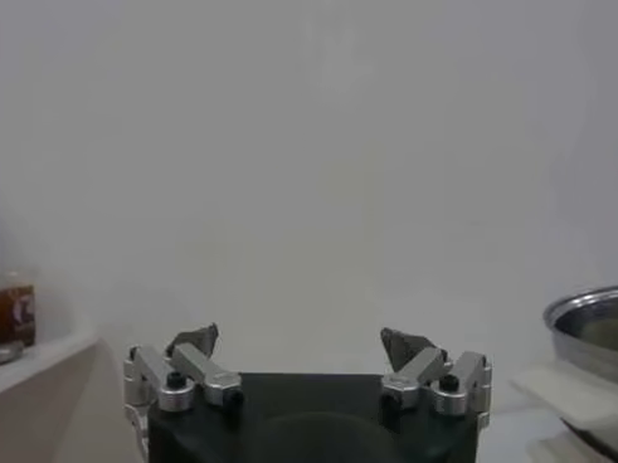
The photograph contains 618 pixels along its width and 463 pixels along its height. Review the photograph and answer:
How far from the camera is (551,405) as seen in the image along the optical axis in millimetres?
277

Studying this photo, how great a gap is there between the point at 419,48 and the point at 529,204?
0.969 feet

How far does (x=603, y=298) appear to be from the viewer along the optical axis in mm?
413

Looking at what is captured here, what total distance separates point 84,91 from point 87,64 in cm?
4.4

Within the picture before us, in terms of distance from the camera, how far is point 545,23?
0.640 meters

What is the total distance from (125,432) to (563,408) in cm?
68.0

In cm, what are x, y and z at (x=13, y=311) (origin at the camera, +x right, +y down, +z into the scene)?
(-45.1, 12.2, 60.0)

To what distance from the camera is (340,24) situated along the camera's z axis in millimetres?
655

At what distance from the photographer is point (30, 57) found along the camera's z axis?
0.672 meters

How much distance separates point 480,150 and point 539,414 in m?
0.411

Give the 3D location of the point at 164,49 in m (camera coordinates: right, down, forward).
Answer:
(-0.238, -0.298, 0.665)

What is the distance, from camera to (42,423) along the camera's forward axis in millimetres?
691

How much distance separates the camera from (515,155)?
655 mm

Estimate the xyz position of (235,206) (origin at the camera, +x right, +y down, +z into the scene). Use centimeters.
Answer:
(-12.0, -4.0, 66.9)

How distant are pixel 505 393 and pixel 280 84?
1.992ft

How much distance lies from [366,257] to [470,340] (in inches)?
8.23

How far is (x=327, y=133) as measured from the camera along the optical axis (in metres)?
0.662

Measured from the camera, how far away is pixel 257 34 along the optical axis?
0.660 meters
